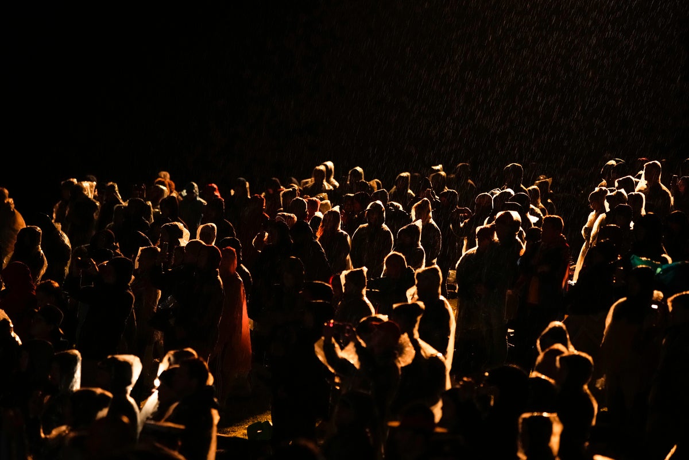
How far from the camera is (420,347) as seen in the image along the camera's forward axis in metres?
11.6

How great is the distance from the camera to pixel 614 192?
21750mm

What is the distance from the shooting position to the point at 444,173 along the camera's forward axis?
31734 millimetres

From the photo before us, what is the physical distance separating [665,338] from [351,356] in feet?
7.59

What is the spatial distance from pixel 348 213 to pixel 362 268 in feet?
30.3

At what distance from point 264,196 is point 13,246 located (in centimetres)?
656

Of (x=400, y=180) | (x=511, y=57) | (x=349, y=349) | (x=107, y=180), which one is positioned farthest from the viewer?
(x=511, y=57)

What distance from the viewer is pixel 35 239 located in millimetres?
18187

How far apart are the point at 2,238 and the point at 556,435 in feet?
47.4

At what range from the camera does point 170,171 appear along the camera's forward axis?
44.2 meters

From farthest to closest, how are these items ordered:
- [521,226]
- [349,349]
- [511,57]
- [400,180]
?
[511,57], [400,180], [521,226], [349,349]

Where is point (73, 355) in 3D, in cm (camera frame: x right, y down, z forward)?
(-184, 85, 1128)

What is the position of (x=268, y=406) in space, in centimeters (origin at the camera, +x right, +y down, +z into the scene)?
(-75, 174, 1652)

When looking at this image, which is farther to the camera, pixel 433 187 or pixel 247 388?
pixel 433 187

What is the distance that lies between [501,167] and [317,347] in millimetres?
37680

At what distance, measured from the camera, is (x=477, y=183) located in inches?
1833

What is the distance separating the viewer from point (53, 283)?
14750mm

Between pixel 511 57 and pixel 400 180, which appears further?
pixel 511 57

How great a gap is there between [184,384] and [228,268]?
6090 mm

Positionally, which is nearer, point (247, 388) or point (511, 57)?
point (247, 388)

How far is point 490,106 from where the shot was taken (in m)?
50.2

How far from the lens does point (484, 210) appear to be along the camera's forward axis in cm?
2359

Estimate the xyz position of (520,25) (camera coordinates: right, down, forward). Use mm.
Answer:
(5266, -6126, 49875)
